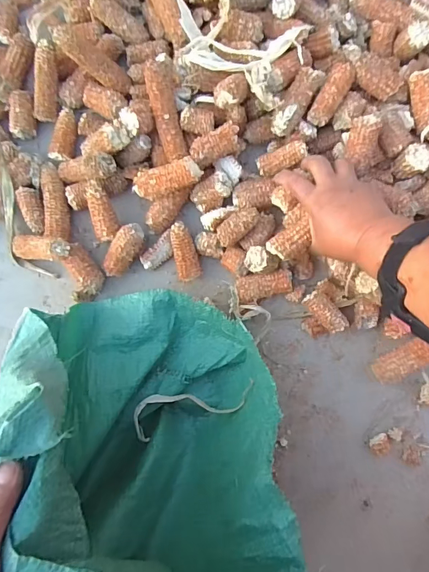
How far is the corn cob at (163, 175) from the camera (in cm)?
47.1
